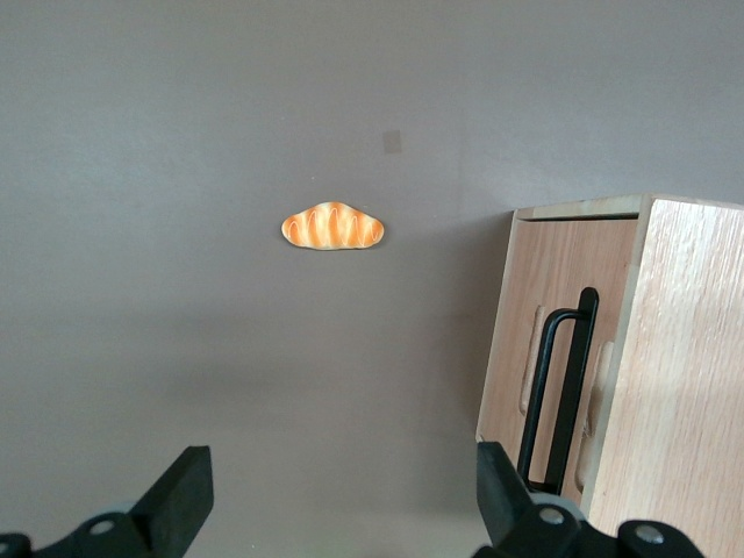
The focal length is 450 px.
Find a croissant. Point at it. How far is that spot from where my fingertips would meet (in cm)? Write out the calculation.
Where the fingertips would meet: at (342, 430), depth ≈ 16.3 cm
Croissant: at (333, 227), depth ≈ 59.2 cm
Ahead = object depth − fingertip depth = 59.2 − 16.3 = 42.9 cm
Right of the fingertips ≈ -4.4 cm
Down from the fingertips ≈ -12.9 cm
Distance = √(ahead² + right² + down²) = √(42.9² + (-4.4)² + (-12.9)²) = 45.0 cm
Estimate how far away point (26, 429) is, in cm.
66.8
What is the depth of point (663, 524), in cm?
9.8
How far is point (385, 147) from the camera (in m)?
0.61
